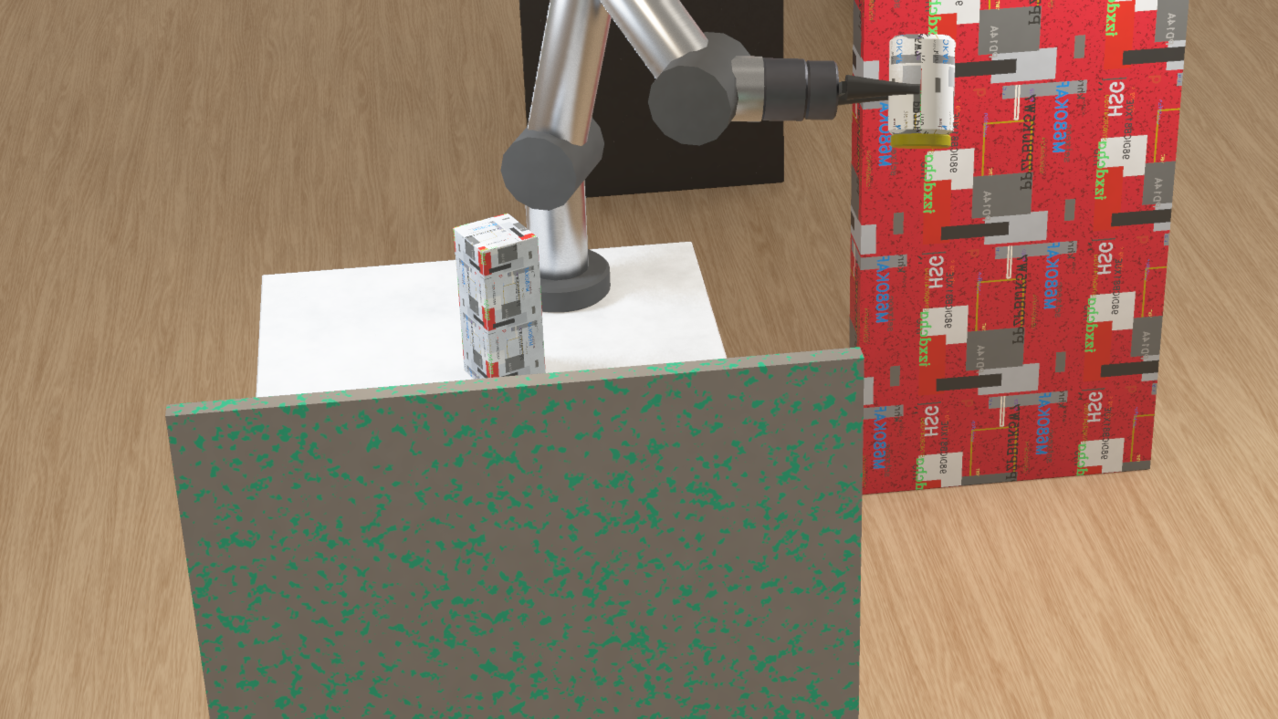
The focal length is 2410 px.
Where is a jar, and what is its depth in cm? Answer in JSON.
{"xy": [934, 97], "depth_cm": 286.6}
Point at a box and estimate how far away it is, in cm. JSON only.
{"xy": [499, 298], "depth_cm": 289.6}
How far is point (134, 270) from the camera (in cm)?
507.6
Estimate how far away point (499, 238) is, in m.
2.88
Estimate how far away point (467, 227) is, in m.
2.91
